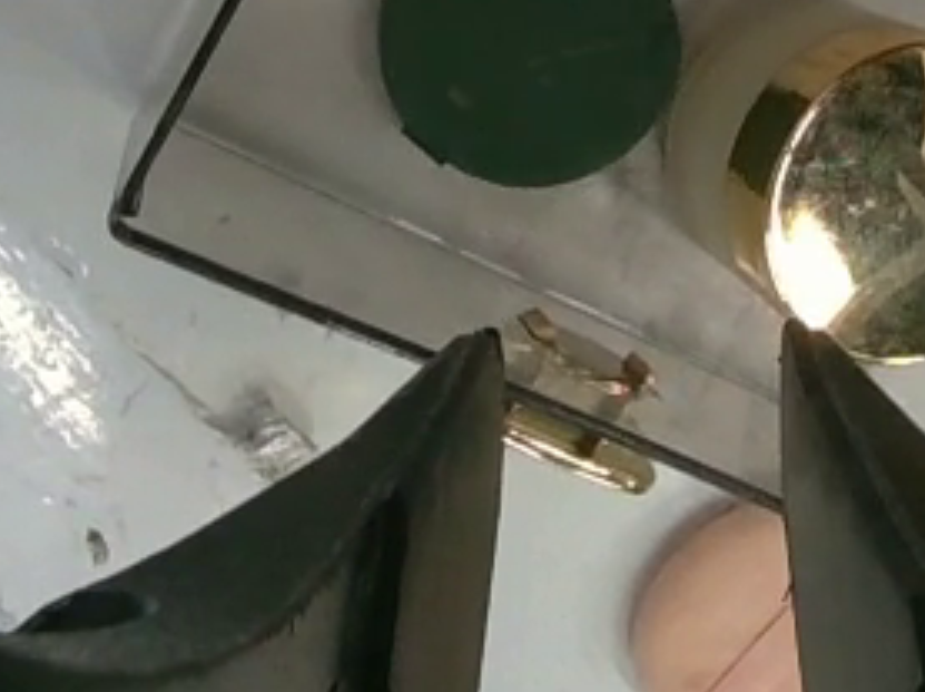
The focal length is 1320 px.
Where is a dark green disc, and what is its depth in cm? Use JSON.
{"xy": [525, 38], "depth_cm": 22.7}
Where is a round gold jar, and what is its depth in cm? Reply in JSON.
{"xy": [859, 158], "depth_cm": 21.1}
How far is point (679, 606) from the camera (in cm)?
27.1
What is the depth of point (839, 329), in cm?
21.7
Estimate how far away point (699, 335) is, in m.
0.268
